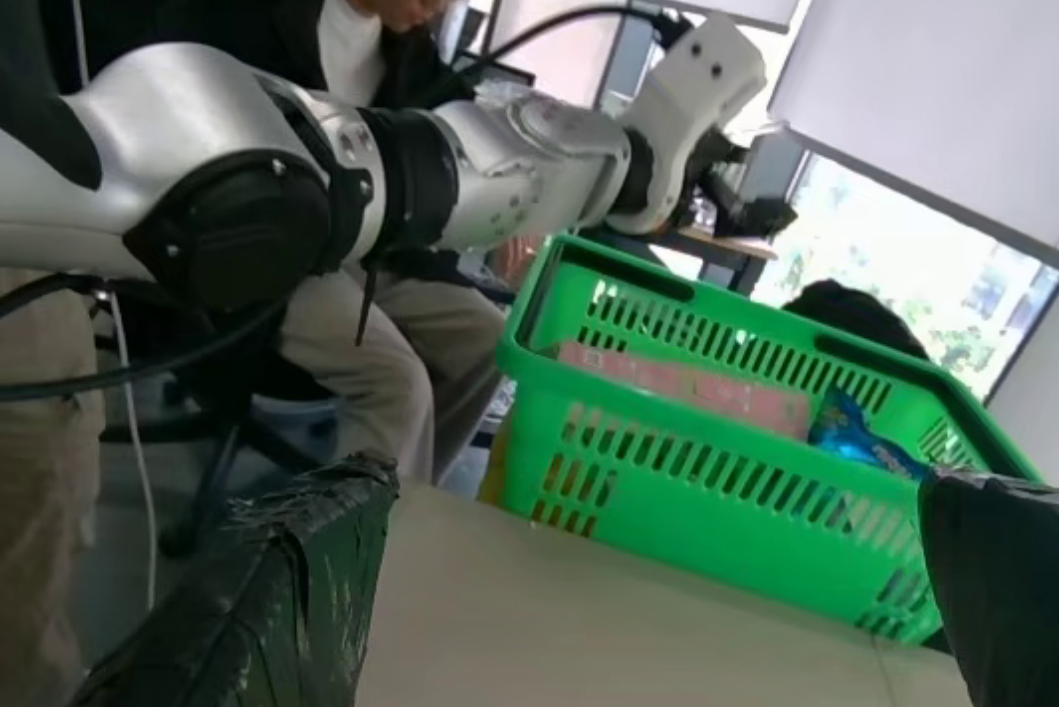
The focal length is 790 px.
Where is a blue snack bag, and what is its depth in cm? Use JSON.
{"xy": [843, 435], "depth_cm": 61.2}
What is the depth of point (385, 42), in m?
0.983
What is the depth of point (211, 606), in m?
0.063
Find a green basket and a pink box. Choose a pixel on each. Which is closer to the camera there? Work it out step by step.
Green basket: at (677, 484), depth ≈ 45.2 cm
Pink box: at (779, 411), depth ≈ 66.7 cm
Depths: 45.2 < 66.7
Answer: green basket
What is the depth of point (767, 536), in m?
0.463
